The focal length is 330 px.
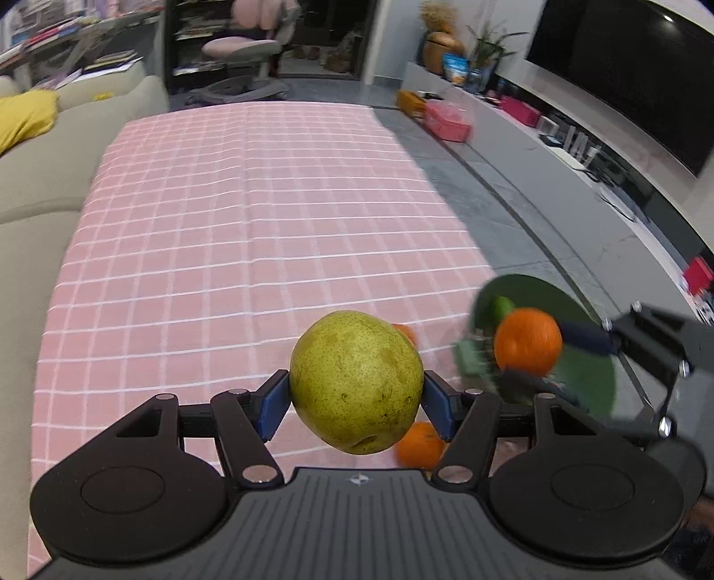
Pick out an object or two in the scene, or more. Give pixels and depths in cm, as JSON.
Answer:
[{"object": "green bowl", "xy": [585, 388], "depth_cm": 31.7}, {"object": "yellow-green pear", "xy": [355, 379], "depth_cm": 12.0}, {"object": "pink checked cloth", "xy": [250, 232], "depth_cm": 43.3}]

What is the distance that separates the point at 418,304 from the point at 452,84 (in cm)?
213.5

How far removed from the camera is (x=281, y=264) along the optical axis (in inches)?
15.88

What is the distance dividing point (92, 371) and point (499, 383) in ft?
1.23

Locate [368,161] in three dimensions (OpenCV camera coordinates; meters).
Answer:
(0.020, -0.270, 0.618)

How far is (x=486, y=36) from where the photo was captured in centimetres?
157.5

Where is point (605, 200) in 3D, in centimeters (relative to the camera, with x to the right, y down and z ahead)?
(110.0, -44.1, 113.9)

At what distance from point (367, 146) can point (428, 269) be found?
1.209ft

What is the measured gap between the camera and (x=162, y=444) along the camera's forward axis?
6.3cm

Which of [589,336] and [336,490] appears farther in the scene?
[589,336]

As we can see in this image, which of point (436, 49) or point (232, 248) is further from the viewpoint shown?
point (436, 49)

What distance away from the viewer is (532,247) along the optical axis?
4.189ft

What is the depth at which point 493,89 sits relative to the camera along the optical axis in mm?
1841

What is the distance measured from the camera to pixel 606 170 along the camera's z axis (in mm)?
1230

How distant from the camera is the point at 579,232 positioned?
1.31 meters

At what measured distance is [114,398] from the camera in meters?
0.26

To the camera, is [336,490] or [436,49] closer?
[336,490]

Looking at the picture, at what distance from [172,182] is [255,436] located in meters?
0.55
